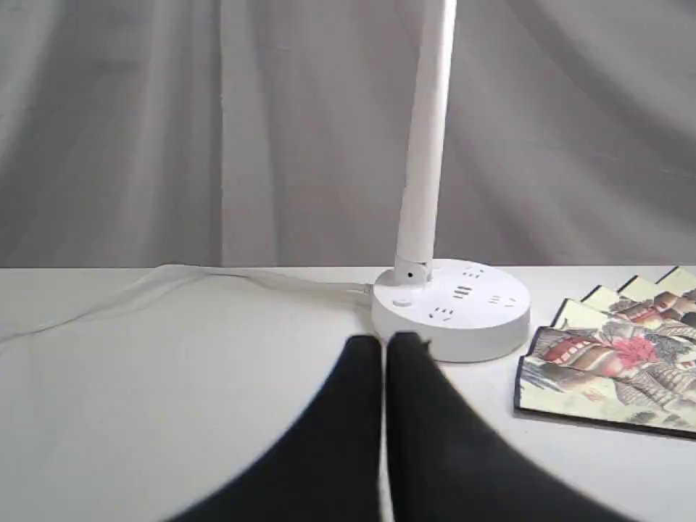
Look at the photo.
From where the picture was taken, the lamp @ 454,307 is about fifty-seven centimetres away.
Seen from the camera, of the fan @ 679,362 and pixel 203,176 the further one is pixel 203,176.
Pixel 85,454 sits forty-five centimetres from the camera.
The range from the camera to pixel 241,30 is one hundred thirty-four centimetres.
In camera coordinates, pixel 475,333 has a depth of fifty-four centimetres.
